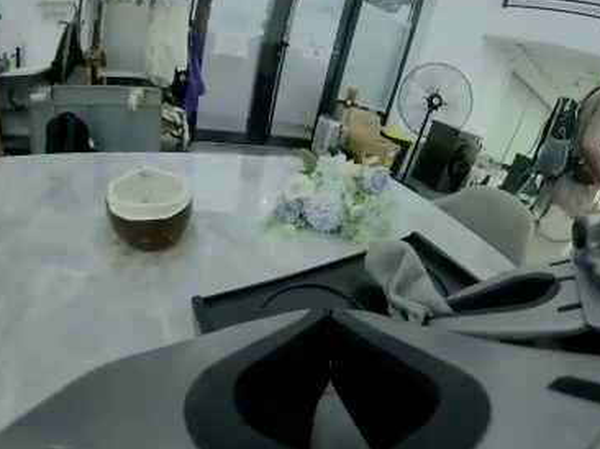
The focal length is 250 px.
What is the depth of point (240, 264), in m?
0.276
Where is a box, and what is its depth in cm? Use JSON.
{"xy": [271, 300], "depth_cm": 16.7}
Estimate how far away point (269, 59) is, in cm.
241.1
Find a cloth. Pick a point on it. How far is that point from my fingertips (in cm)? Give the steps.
Where the fingertips would meet: pixel (344, 304), depth ≈ 11.0 cm
Cloth: pixel (397, 272), depth ≈ 16.6 cm
Ahead = object depth − fingertip depth = 16.6 − 11.0 = 5.6 cm
Right of the fingertips ≈ 4.1 cm
Down from the fingertips ≈ 0.4 cm
Total distance = √(ahead² + right² + down²) = √(5.6² + 4.1² + 0.4²) = 7.0 cm
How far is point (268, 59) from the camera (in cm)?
239.9
